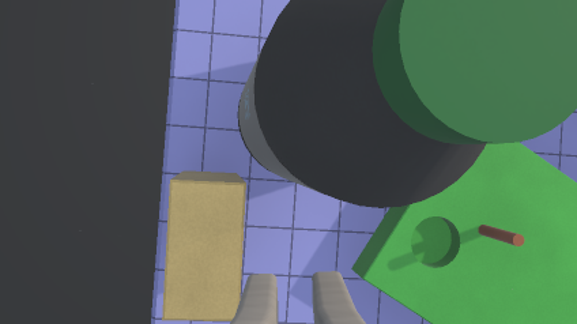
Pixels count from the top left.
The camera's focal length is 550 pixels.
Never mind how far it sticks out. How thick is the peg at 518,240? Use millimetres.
5 millimeters.

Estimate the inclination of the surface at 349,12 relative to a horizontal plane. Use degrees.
65 deg.

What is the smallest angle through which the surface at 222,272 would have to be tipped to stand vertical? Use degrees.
90 deg.

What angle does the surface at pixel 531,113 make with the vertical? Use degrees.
90 deg.

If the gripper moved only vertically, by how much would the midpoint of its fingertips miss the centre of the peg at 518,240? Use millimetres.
98 millimeters.

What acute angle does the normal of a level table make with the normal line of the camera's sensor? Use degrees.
8 deg.

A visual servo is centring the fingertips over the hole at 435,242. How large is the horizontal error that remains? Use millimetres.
76 millimeters.

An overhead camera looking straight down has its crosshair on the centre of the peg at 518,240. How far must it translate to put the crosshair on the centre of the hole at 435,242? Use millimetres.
23 millimeters.

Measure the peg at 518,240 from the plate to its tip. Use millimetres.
29 millimeters.

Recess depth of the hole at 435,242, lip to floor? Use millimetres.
9 millimeters.

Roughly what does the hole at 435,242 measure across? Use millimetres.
23 millimeters.

